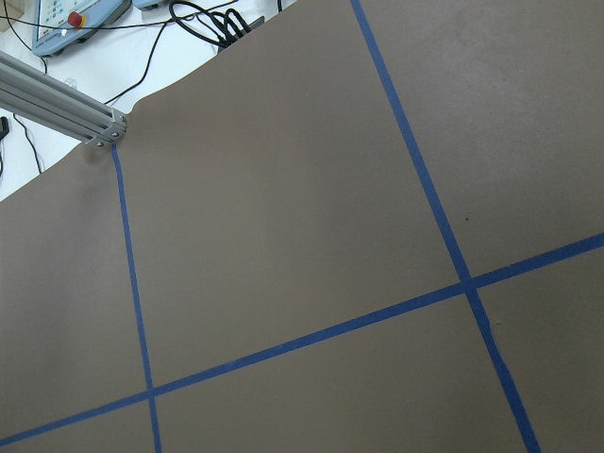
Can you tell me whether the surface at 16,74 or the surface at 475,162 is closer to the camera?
surface at 475,162

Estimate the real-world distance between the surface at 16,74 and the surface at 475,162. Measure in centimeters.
52.1

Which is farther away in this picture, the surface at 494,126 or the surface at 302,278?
surface at 302,278

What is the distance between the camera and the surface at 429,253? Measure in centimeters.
41.2

